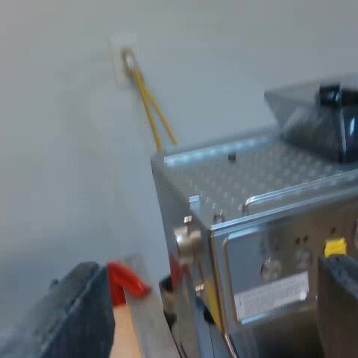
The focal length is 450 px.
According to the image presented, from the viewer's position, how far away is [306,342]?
0.55 metres

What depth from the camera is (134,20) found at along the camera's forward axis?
4.003ft

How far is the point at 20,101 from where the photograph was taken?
1202mm

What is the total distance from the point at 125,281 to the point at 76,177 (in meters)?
0.54

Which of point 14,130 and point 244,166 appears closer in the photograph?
point 244,166

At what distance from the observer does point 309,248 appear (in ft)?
1.23

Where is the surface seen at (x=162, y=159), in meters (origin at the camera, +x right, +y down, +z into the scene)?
(-0.019, -0.024, 0.547)

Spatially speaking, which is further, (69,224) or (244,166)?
(69,224)

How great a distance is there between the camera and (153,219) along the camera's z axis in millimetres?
1364

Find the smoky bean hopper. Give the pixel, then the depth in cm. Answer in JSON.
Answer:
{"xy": [354, 112], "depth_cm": 42.6}

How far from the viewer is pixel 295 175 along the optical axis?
437mm

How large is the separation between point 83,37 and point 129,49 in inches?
4.67

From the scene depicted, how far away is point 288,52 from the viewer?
1349 millimetres

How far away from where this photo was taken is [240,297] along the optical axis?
37.0 cm

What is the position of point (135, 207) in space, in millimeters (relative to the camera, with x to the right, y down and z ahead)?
(-129, 85, 1341)

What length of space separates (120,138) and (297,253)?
967mm

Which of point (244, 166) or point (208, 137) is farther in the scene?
point (208, 137)

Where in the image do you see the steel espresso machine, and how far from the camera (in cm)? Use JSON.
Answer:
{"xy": [294, 231], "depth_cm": 36.7}

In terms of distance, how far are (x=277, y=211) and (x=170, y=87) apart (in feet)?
3.23
